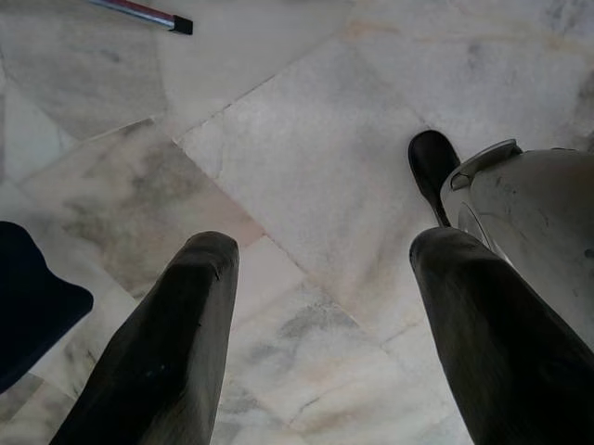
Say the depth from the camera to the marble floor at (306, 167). Roughly 63.7 centimetres from the viewpoint.
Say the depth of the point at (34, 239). Roughly 77.7 centimetres from the viewpoint.
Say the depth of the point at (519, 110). Roughly 57.0 centimetres from the viewpoint.
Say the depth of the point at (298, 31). Roughly 58.7 centimetres from the viewpoint.
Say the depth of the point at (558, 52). Roughly 54.6 centimetres from the viewpoint.
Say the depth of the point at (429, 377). Roughly 69.2 centimetres from the viewpoint.
